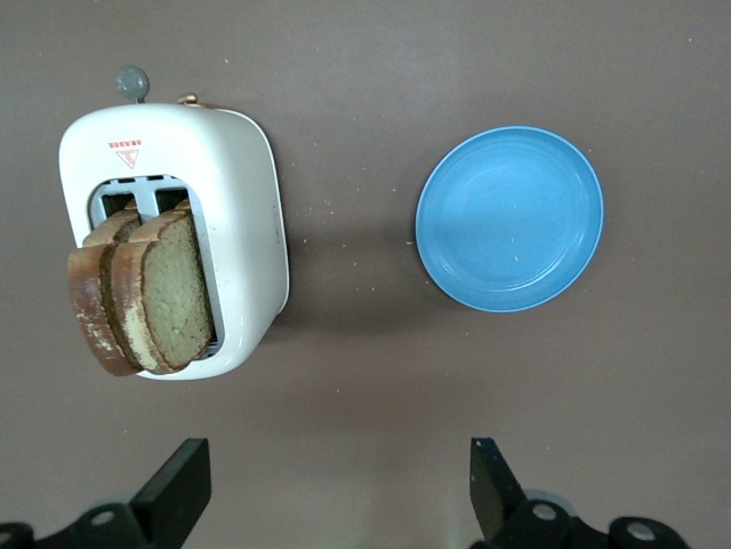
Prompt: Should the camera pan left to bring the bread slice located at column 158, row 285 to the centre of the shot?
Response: Yes

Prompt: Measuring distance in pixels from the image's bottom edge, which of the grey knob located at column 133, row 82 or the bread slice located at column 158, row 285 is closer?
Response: The bread slice

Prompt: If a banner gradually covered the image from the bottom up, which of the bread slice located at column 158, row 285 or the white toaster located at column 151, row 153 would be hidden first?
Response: The bread slice

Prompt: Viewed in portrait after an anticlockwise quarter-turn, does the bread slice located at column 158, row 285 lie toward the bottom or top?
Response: Bottom

